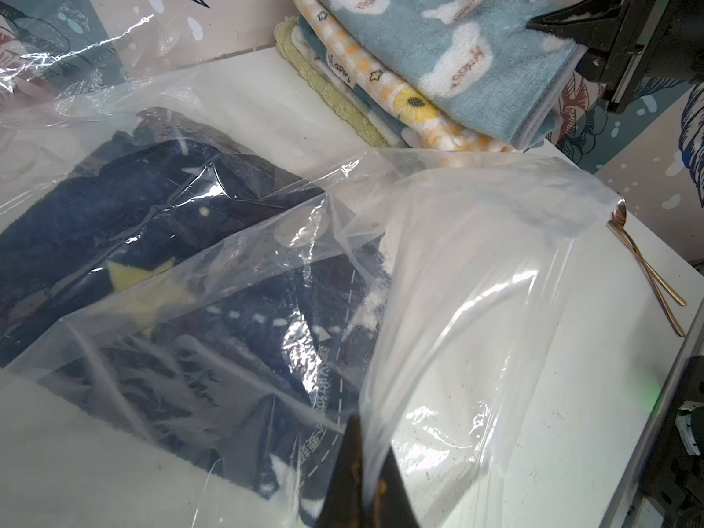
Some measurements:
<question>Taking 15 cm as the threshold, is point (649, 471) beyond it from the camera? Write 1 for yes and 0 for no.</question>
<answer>1</answer>
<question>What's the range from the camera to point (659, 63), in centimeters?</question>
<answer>20.7 cm</answer>
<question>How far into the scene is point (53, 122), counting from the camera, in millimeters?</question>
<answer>343 mm</answer>
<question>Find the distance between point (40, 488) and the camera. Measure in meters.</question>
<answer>0.215 m</answer>
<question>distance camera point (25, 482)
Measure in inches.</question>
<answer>8.5 in</answer>
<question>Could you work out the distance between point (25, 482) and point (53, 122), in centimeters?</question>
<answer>33.8 cm</answer>
